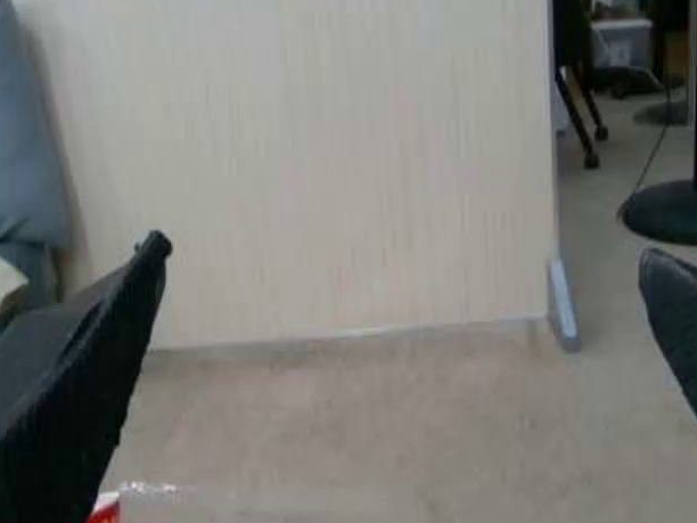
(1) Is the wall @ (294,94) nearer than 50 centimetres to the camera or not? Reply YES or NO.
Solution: NO
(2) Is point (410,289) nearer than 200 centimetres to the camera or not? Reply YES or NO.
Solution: YES
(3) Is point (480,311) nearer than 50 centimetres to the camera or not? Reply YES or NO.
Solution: NO
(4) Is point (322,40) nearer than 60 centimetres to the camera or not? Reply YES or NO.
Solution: NO
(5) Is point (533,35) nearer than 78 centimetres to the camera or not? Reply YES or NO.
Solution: NO
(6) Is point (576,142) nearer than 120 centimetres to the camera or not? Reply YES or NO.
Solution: NO
